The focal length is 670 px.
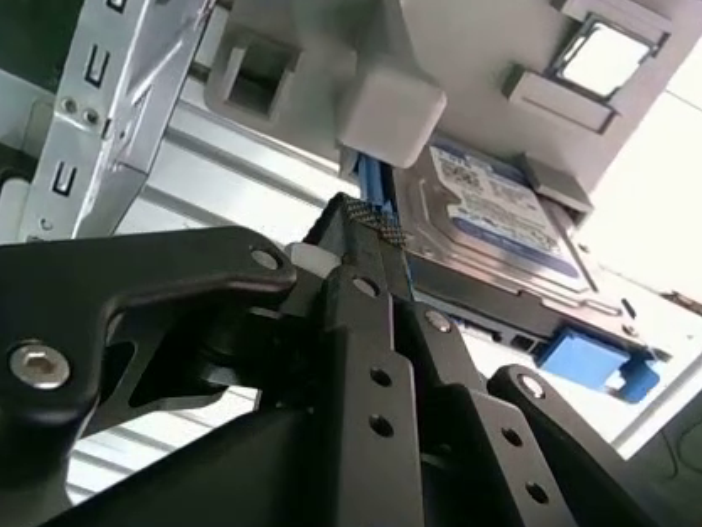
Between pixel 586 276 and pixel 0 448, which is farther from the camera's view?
pixel 586 276

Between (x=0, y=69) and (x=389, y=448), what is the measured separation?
0.18 m

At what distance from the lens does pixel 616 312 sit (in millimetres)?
263

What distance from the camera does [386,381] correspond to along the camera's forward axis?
96 millimetres

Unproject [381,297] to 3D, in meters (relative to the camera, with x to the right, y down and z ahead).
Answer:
(0.005, 0.006, 0.122)

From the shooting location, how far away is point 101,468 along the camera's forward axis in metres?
0.51

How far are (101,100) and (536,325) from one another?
16.5 cm

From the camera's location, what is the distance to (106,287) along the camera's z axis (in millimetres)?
87

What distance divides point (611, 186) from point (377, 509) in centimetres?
35.8

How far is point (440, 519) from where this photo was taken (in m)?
0.08

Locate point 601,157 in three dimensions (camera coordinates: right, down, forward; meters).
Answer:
(0.135, -0.057, 0.370)

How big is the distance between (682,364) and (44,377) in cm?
46.8

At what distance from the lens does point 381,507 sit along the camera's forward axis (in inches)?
2.75

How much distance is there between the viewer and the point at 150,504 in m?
0.07

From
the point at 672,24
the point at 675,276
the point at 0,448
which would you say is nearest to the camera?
the point at 0,448

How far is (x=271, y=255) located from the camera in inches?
4.60

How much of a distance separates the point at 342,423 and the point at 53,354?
0.112 feet

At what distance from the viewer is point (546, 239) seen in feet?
0.96

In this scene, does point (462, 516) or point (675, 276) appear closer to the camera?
point (462, 516)

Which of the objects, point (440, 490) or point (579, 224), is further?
point (579, 224)

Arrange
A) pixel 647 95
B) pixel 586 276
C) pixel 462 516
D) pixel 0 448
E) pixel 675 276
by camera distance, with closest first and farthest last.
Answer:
pixel 0 448, pixel 462 516, pixel 586 276, pixel 647 95, pixel 675 276

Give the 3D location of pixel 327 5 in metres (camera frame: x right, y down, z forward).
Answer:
(-0.012, -0.127, 0.330)

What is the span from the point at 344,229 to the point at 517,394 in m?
0.05
